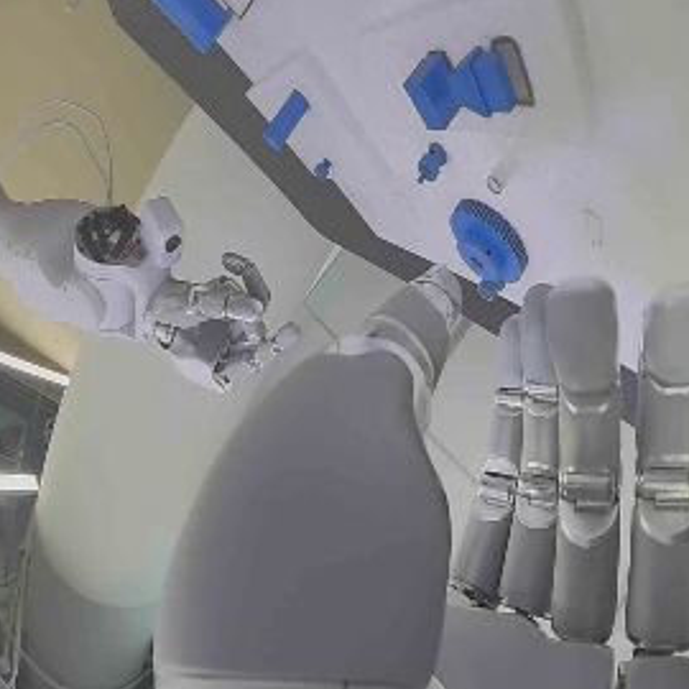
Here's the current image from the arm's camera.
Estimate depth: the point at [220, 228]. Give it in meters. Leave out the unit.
1.190
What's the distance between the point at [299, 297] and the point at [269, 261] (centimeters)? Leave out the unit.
16.8
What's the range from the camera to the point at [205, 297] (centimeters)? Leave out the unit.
28.9
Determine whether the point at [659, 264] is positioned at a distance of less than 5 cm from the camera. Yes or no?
No.
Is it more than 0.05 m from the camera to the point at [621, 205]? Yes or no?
Yes.
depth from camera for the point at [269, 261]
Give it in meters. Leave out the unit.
1.278
